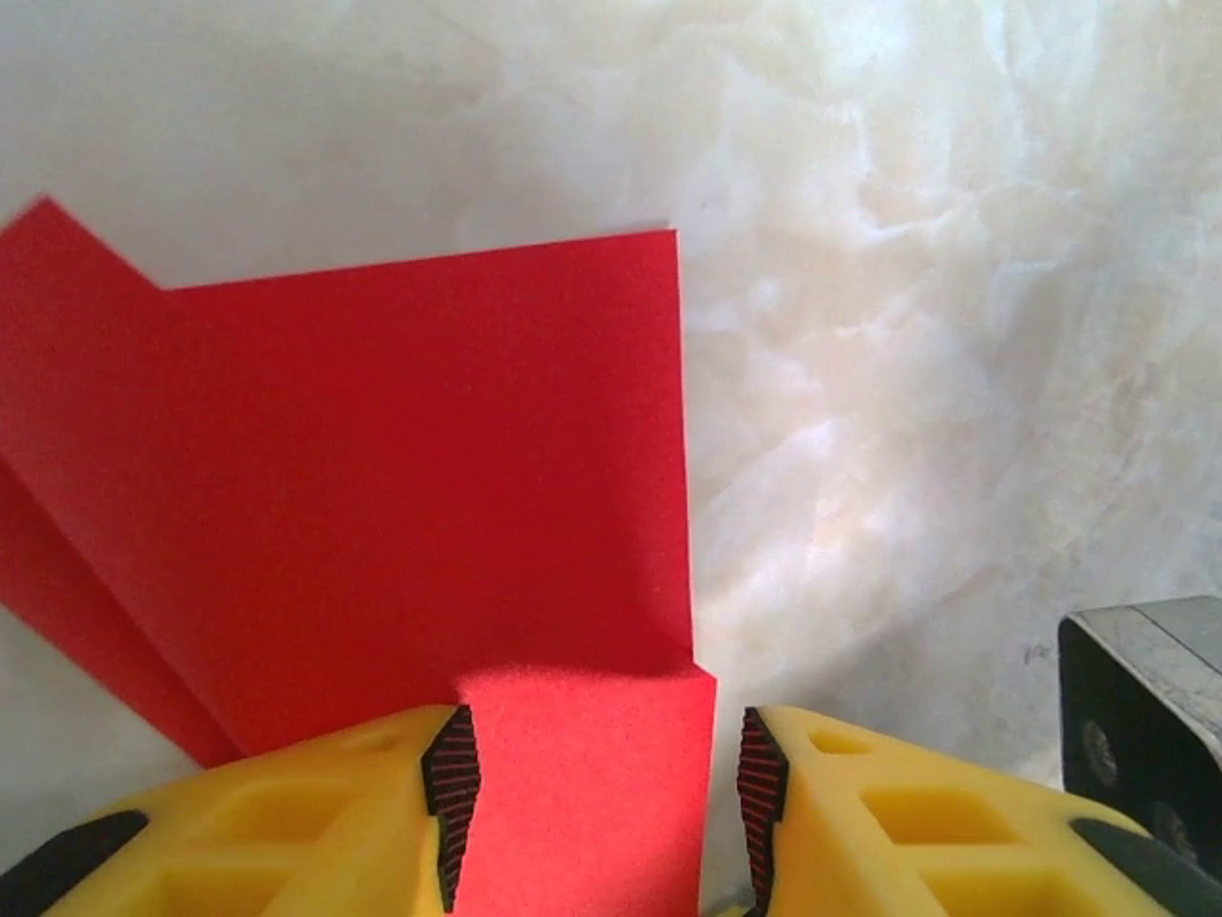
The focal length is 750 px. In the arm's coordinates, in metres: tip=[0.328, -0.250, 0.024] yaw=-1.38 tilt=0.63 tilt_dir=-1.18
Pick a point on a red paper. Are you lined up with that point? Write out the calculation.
Red paper: at (367, 491)
Going straight down, the gripper lands at: (562, 699)
Gap right in the image ~ -0.023 m
Gap up in the image ~ 0.036 m
Image right, in the arm's axes = (cos(yaw), sin(yaw)) = (cos(-1.38), sin(-1.38)) = (0.190, -0.982)
Image up, in the arm's axes = (-sin(yaw), cos(yaw)) = (0.982, 0.190)
Move = gap right * image right + gap up * image up = -0.023 * (0.190, -0.982) + 0.036 * (0.982, 0.190) = (0.031, 0.029) m
Target = tip + move = (0.328, -0.250) + (0.031, 0.029) = (0.359, -0.221) m
Length of the move = sqrt(0.031**2 + 0.029**2) = 0.042 m
Lined up (within 0.02 m)? 0.042 >= 0.02, so no
